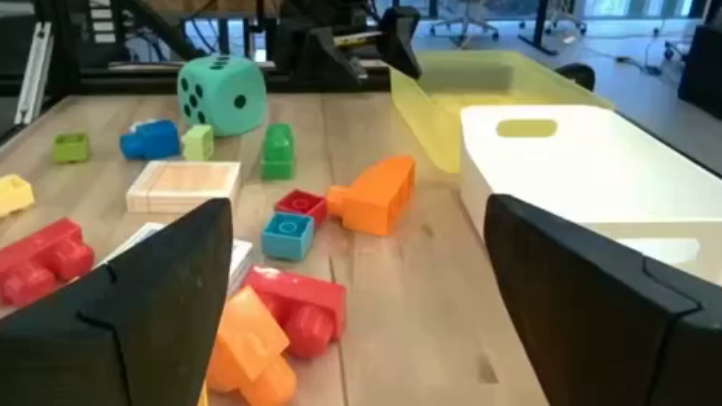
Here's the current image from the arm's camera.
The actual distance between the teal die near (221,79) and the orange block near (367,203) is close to 24 centimetres.
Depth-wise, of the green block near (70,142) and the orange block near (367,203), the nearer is the orange block.
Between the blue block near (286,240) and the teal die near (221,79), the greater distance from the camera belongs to the teal die.
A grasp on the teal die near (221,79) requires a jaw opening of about 11 centimetres.
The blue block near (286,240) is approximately 4 centimetres in width.
